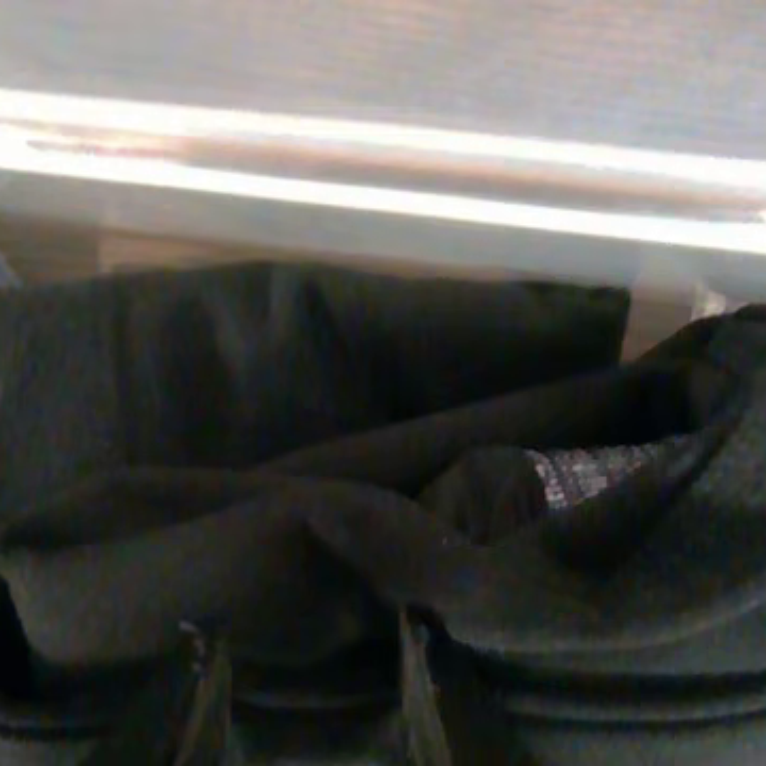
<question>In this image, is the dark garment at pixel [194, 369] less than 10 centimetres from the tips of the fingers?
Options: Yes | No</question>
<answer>Yes</answer>
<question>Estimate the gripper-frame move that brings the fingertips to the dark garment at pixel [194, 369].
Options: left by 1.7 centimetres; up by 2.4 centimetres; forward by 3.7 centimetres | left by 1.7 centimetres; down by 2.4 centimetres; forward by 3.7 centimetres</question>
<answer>left by 1.7 centimetres; up by 2.4 centimetres; forward by 3.7 centimetres</answer>
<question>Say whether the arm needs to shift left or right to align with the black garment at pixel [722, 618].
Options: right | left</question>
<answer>right</answer>
